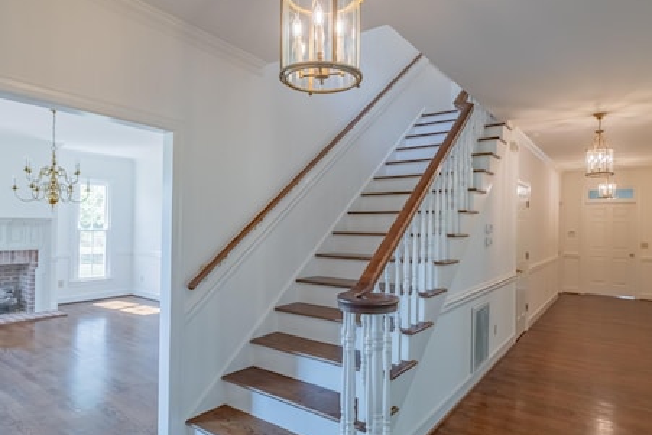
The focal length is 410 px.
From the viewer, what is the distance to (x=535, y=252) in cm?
601

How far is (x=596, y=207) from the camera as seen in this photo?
8514mm

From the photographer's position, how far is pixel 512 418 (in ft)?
9.95

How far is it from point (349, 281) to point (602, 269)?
300 inches

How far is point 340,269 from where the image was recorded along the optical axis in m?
3.51

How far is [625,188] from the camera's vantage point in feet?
27.0

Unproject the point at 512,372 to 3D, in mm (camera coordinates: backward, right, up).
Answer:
(-3996, 1876, -1560)

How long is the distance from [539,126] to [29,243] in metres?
7.60

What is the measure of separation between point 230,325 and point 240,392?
444 mm

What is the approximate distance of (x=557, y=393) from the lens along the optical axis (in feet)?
11.4

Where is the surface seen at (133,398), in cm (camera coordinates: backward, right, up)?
(-339, -160, -152)

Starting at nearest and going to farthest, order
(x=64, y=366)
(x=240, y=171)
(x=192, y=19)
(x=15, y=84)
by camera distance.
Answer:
(x=15, y=84) < (x=192, y=19) < (x=240, y=171) < (x=64, y=366)

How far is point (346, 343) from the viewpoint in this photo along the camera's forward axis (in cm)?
187

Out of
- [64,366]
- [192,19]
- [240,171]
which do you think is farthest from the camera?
[64,366]

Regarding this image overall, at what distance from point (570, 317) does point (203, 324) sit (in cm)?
611

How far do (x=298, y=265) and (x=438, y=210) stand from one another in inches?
49.3

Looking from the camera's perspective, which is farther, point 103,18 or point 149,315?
point 149,315

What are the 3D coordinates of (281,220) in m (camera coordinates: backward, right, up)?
(-3.26, -0.35, -0.03)

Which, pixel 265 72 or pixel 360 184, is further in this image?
pixel 360 184

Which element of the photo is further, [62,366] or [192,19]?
[62,366]

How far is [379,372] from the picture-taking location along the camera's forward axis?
73.5 inches

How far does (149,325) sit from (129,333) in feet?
1.33

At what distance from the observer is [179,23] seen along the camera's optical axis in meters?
2.49
